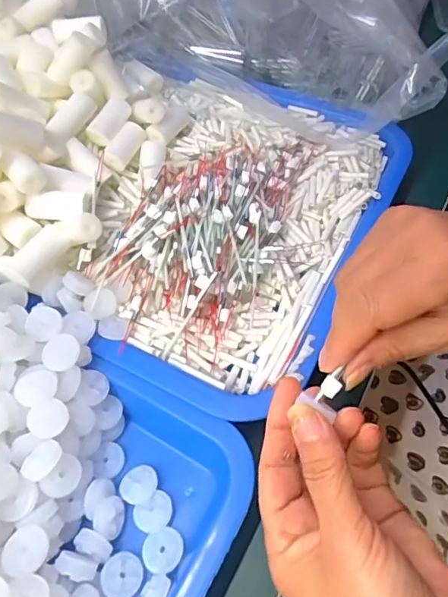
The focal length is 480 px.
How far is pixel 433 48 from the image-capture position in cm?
35.2

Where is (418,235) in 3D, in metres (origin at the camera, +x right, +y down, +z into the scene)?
(0.093, -0.030, 0.222)

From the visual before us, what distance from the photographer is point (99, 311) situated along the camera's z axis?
0.337m

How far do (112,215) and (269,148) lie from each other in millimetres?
145

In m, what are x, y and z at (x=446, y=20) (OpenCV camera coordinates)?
(0.263, -0.329, 0.515)

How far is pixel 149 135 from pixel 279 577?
31.9 cm

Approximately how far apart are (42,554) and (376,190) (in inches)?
12.32

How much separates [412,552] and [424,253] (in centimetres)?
13.4

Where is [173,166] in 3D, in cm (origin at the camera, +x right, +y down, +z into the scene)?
(-4.2, -11.1, 39.8)

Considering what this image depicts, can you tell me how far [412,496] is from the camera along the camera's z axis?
496 mm

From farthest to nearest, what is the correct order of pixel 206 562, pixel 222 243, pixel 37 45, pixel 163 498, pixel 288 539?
pixel 37 45, pixel 222 243, pixel 163 498, pixel 206 562, pixel 288 539

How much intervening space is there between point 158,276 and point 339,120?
0.226m

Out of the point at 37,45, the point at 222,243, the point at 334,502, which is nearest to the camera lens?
the point at 334,502

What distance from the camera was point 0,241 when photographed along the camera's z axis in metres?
0.348

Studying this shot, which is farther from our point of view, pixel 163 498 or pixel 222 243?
pixel 222 243

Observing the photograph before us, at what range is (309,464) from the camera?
225 millimetres

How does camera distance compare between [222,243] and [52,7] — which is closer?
[222,243]

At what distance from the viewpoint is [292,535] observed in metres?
0.237

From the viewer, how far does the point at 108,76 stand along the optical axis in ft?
1.287

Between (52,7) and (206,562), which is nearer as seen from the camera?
(206,562)

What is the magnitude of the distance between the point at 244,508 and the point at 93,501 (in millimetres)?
85

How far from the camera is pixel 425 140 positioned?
17.27 inches

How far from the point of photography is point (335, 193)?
0.371 m
